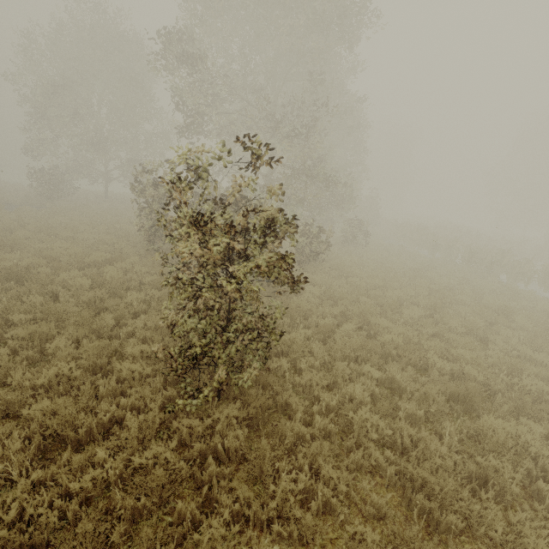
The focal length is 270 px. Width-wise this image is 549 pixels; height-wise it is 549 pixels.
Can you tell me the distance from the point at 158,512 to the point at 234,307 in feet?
9.67

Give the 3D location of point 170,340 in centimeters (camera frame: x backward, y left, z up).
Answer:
(-628, 238, -150)

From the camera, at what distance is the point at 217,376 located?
4.02 meters

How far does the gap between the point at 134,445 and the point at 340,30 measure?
768 inches

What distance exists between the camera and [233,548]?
10.5 feet

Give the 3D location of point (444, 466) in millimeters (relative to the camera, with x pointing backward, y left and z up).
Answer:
(-4133, -2564, -2887)

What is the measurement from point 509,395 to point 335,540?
5202mm

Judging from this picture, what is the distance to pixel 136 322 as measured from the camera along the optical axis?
6930 millimetres

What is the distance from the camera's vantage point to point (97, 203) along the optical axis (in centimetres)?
2380

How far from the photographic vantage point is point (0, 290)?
778 cm

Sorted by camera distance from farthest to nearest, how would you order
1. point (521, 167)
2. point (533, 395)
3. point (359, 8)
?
point (521, 167) → point (359, 8) → point (533, 395)

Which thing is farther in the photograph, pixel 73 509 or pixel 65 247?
pixel 65 247

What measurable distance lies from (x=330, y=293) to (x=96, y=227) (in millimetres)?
13348

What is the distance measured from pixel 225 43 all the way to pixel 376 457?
71.8 ft

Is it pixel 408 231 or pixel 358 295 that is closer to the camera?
pixel 358 295

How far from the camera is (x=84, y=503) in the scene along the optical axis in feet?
11.2

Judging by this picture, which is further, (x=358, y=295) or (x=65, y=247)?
(x=65, y=247)

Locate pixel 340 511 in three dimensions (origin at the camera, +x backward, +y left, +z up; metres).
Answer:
(-3.68, -0.89, -3.18)

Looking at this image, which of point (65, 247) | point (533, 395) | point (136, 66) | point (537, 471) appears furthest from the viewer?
point (136, 66)

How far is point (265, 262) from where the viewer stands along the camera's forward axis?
138 inches

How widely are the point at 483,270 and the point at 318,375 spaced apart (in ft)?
60.4

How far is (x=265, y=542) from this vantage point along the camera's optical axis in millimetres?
3285
